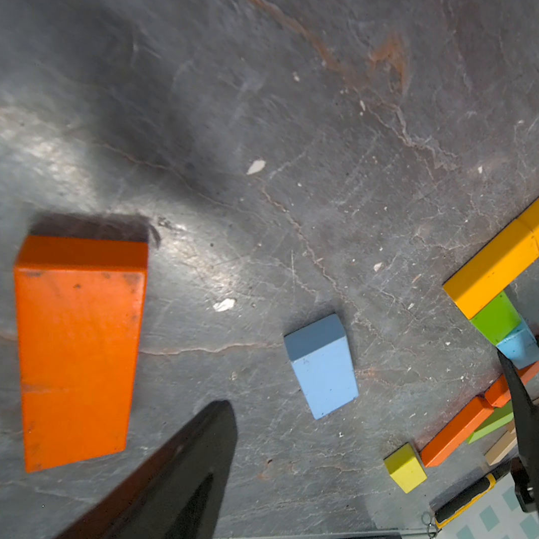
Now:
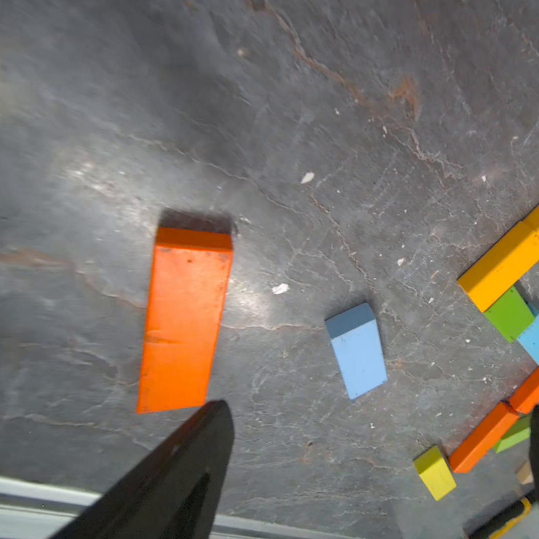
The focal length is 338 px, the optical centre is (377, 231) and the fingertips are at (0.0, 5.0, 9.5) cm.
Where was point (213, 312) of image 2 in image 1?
[124, 344]
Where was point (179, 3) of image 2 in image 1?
out of view
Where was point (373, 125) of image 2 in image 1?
[347, 99]
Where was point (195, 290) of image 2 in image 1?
[91, 321]
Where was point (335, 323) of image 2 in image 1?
[297, 340]
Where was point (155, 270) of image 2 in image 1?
[22, 299]
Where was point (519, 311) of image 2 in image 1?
[506, 316]
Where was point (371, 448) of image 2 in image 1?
[339, 455]
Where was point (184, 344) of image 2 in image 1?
[85, 387]
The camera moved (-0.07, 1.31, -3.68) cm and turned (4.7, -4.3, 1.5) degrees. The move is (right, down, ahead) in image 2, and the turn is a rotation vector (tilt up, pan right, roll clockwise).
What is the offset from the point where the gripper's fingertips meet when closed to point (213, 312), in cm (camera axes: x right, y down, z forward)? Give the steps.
Same point in image 1: (124, 344)
Lens distortion: small
With the camera's turn undone = (124, 344) rotated by (-4.7, 4.3, -1.5) degrees = (158, 375)
Shift in y = 375 − 312 = 63 px
Pixels from centre = 375 − 231 = 144 px
Depth = (focal length × move down − pixels from centre × move ahead) / shift = (338 × 1.31 − 144 × (-3.68)) / 63 = (442.78 − (-529.92)) / 63 = 972.7 / 63 = 15.4 cm
Right of the camera ≈ -7.5 cm
Down from the camera ≈ 3.5 cm
Offset = (right, down, depth) − fingertips = (-7.5, 3.5, 15.4) − (0.0, 5.0, 9.5) = (-7.5, -1.5, 5.9) cm
Would closing now pinch that exact spot? no
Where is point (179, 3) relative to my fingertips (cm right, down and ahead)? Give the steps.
Same point in image 1: out of view, so can't triangulate
Depth ≈ 11.0 cm
Right of the camera ≈ -6.5 cm
Down from the camera ≈ -7.0 cm
Offset = (right, down, depth) − fingertips = (-6.5, -7.0, 11.0) − (0.0, 5.0, 9.5) = (-6.5, -12.0, 1.5) cm
Would closing now pinch that exact spot? no
